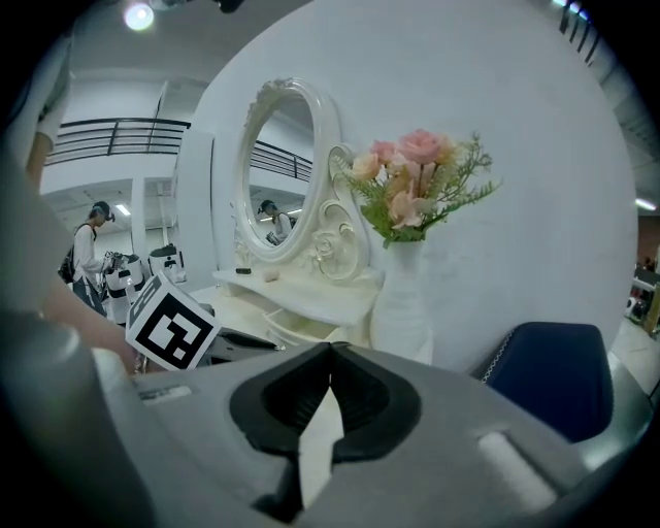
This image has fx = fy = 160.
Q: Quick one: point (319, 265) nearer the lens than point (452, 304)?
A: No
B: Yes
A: A
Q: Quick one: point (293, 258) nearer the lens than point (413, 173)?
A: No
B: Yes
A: A
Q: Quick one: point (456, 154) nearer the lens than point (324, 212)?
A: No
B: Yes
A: B
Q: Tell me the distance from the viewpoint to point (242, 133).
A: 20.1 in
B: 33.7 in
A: A
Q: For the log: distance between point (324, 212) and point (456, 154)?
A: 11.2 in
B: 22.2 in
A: A
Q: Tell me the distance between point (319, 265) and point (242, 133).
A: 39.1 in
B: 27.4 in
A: B
